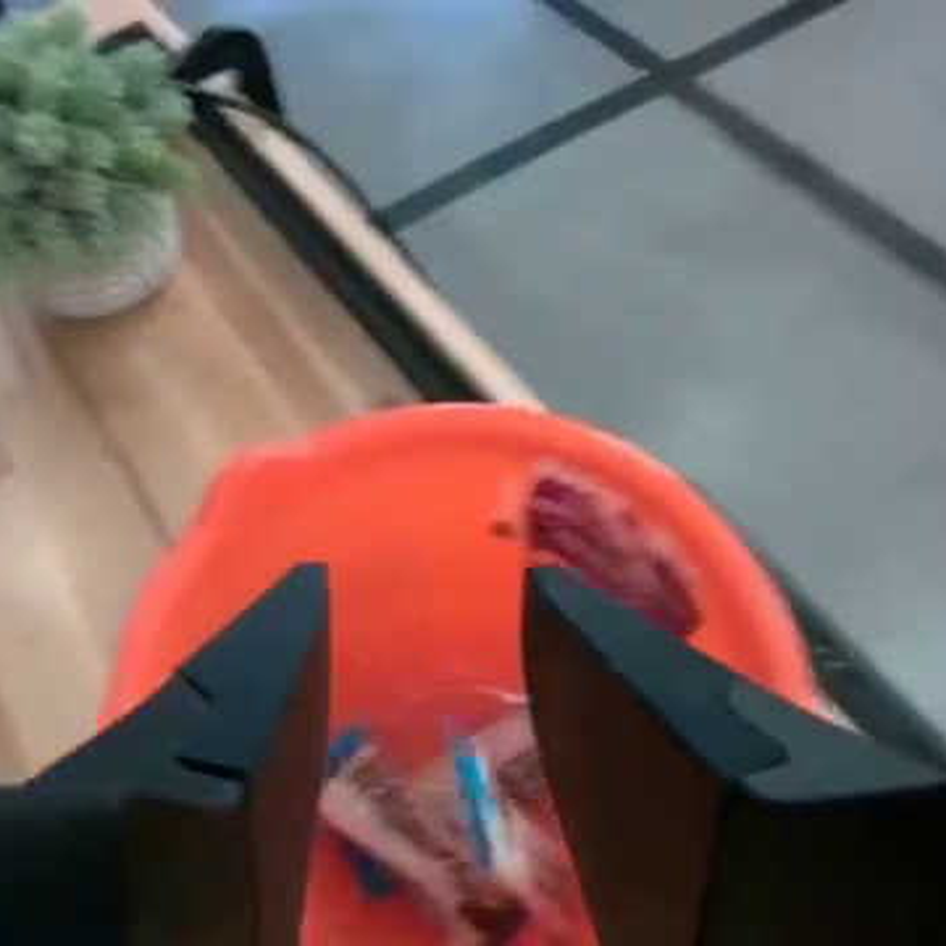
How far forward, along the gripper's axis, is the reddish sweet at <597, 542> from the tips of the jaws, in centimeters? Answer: 14
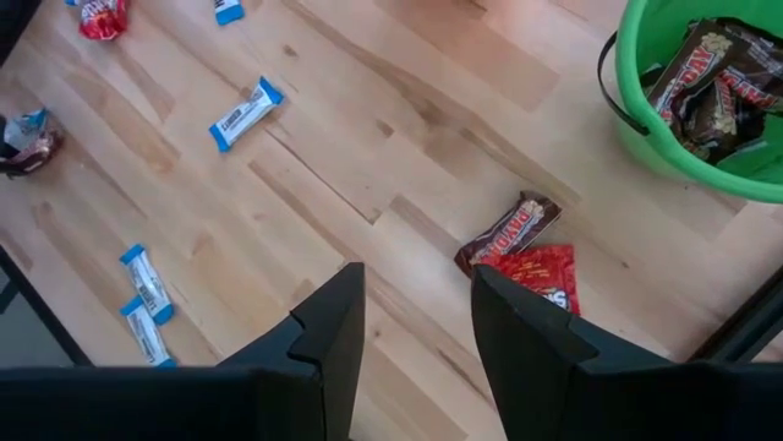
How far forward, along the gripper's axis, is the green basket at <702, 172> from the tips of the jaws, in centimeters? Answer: 11
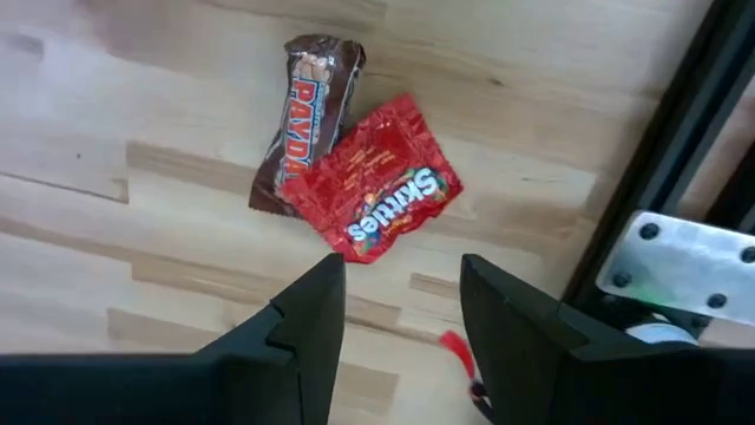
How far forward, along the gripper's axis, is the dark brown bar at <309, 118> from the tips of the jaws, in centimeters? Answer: 9
